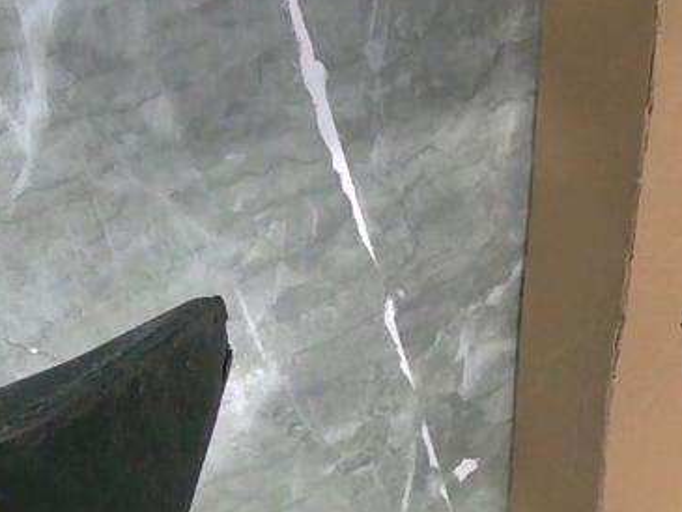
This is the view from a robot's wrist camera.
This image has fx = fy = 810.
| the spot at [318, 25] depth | 0.201 m. |
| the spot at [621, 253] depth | 0.174 m. |
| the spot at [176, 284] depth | 0.213 m. |
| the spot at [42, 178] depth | 0.199 m. |
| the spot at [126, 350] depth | 0.121 m. |
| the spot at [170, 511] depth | 0.132 m. |
